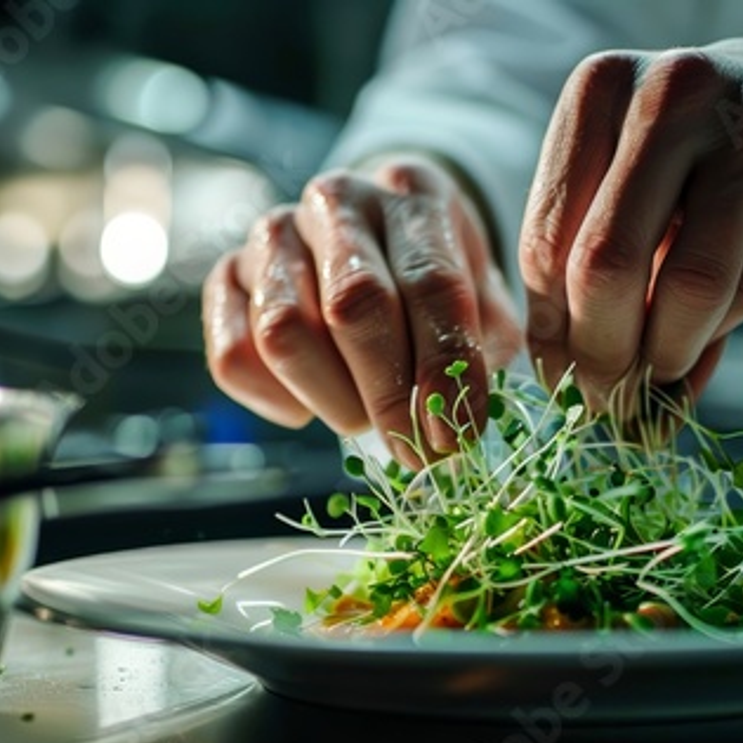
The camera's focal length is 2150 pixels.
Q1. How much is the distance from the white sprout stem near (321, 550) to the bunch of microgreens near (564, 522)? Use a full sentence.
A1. Going straight from the white sprout stem near (321, 550) to the bunch of microgreens near (564, 522) covers 6.7 centimetres.

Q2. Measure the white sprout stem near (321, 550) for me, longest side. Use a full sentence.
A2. The estimate for the length of the white sprout stem near (321, 550) is 4.5 centimetres.

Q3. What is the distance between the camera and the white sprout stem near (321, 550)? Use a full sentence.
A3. The distance from the camera to the white sprout stem near (321, 550) is 56.5 centimetres.

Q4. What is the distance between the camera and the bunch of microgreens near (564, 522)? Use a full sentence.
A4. The bunch of microgreens near (564, 522) sits 54.5 centimetres from the camera.

